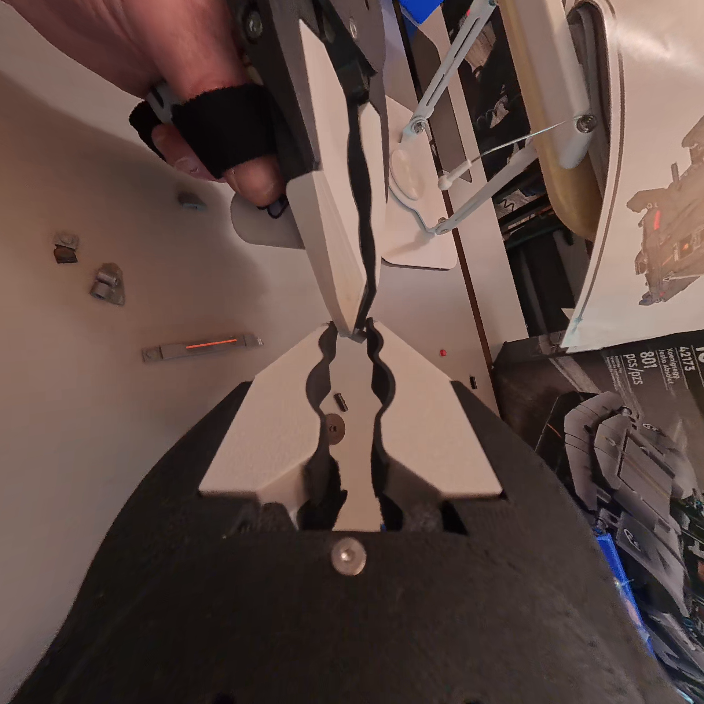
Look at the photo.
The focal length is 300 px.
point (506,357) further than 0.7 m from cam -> No
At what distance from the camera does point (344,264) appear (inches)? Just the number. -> 4.6
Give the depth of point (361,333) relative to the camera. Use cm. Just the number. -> 14.1
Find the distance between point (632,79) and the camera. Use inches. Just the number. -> 6.7
